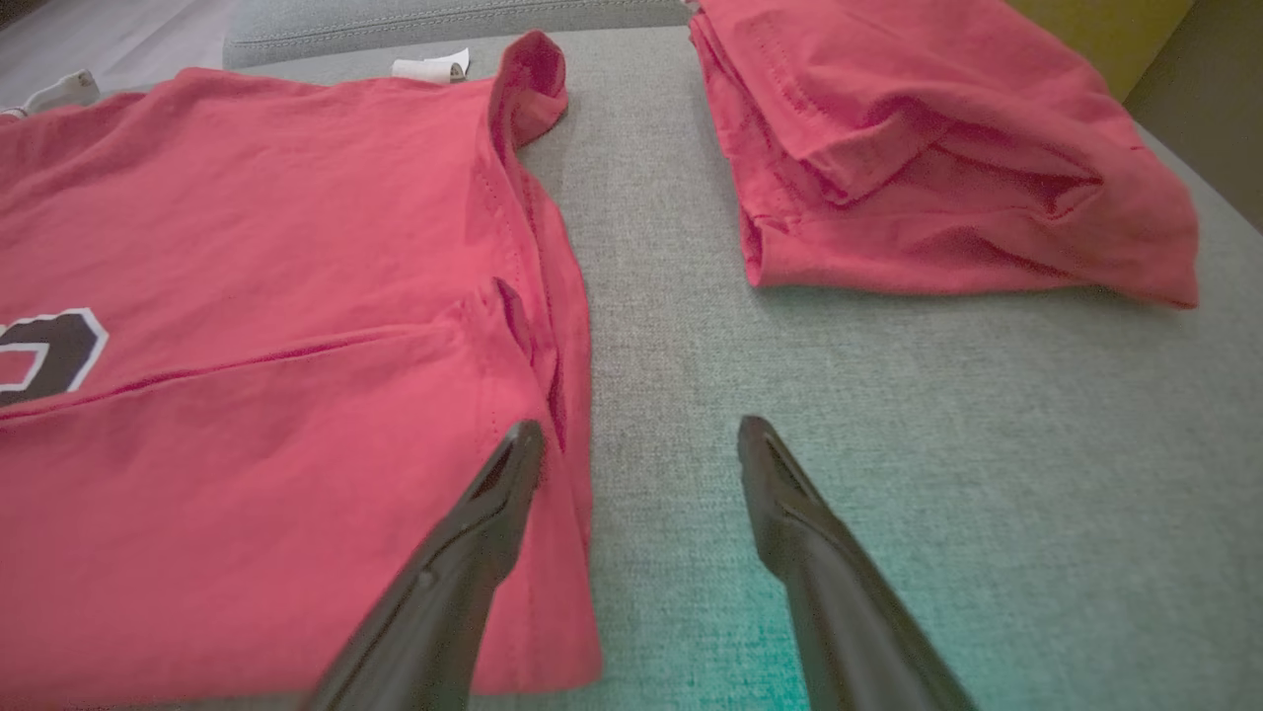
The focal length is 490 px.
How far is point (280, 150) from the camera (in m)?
0.183
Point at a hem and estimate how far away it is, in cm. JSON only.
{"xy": [908, 275], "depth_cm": 14.3}
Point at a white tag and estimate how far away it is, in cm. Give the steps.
Location: (430, 67)
Endpoints: (392, 76), (469, 64)
Size in pixels = sqrt((469 - 392)**2 + (76 - 64)**2) = 78 px
True size ~ 3.6 cm
Distance from the camera = focal length * true size / size in pixels = 490 * 3.6 / 78 = 22.6 cm
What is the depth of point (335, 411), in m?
0.123
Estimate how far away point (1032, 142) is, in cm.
12.1
